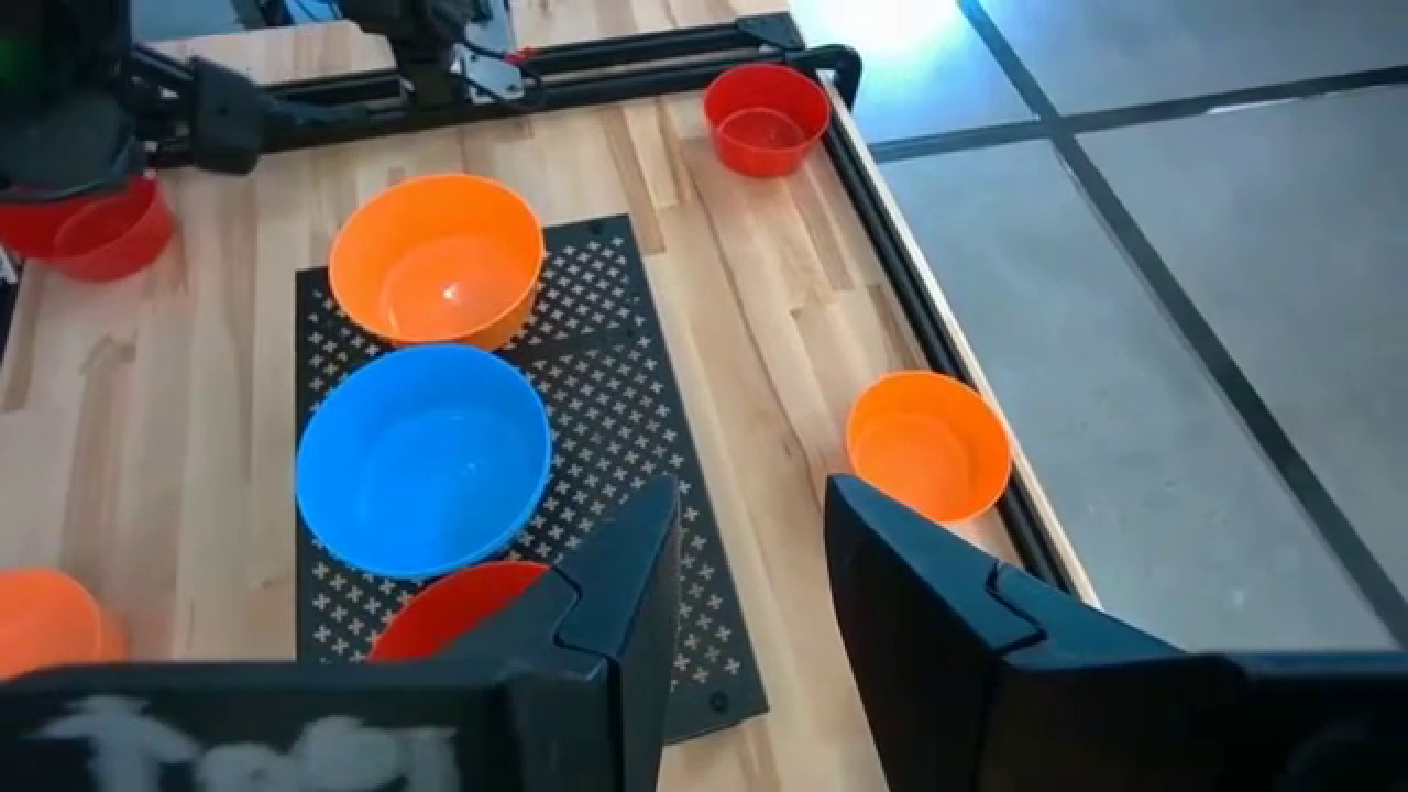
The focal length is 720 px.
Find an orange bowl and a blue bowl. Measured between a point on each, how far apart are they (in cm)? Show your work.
Orange bowl: pixel (436, 249), depth ≈ 45.3 cm
Blue bowl: pixel (423, 463), depth ≈ 38.1 cm
Difference across the image ≈ 12.9 cm
Depth difference = 45.3 − 38.1 = 7.2 cm
Distance = √(difference across the image² + depth difference²) = √(12.9² + 7.2²) = 14.8 cm
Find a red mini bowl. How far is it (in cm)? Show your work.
Location: (764, 102)
Edge pixels: (709, 121), (828, 121)
Apparent size = 828 − 709 = 119 px
Physical size ≈ 11.7 cm
Depth = focal length × physical size / apparent size = 720 × 11.7 / 119 = 70.8 cm
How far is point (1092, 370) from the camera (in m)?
1.597
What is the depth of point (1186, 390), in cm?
158.4
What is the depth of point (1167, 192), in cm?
188.3
